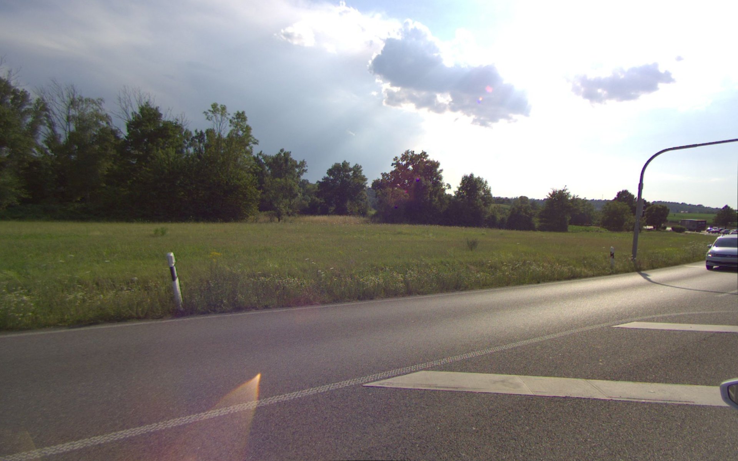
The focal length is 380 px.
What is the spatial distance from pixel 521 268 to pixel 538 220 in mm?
72786

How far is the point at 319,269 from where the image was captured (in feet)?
29.0

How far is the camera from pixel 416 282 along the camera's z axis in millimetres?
10030

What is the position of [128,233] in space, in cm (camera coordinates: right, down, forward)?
(-952, 1, 1478)

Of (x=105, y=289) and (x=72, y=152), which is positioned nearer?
(x=105, y=289)

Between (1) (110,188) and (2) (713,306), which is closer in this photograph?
(2) (713,306)

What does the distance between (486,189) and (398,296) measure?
6812 cm

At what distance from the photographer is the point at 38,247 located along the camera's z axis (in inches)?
402

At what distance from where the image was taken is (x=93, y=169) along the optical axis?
40723 millimetres

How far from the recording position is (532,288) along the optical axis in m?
10.2

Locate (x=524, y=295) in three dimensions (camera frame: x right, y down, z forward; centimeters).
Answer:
(371, 144, 919)

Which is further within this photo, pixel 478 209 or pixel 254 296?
pixel 478 209

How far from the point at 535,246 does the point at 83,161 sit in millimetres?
44947

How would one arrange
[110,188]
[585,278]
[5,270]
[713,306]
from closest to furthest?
1. [5,270]
2. [713,306]
3. [585,278]
4. [110,188]

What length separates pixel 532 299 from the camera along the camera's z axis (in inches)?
341

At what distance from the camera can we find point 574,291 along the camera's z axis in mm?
9825

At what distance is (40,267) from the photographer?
25.2 feet

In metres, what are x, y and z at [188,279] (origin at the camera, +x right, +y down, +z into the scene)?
(-3.81, 0.92, 7.87)

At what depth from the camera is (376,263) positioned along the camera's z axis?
11033 mm

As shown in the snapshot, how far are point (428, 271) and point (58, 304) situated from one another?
319 inches

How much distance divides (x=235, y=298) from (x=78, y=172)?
43987 mm

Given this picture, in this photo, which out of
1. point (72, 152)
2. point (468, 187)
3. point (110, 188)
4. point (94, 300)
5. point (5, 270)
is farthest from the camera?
point (468, 187)

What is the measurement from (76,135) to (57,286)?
43.5 meters
